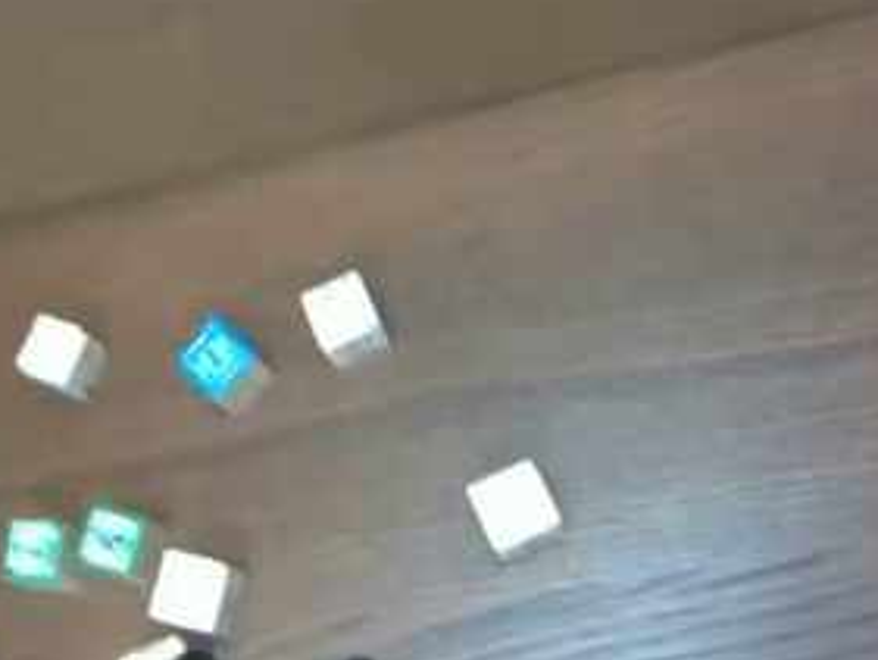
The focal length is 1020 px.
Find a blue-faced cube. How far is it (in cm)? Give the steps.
Position in the image: (226, 370)
Edges: (195, 337), (254, 397)
Size in pixels = √((254 − 195)² + (397 − 337)²) = 84 px
True size ≈ 4.2 cm
Depth = focal length × true size ÷ size in pixels = 1020 × 4.2 ÷ 84 = 51.0 cm
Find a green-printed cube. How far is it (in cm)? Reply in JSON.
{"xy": [114, 527], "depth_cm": 48.1}
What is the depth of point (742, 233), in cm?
47.3
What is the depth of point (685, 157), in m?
0.496
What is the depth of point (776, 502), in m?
0.426
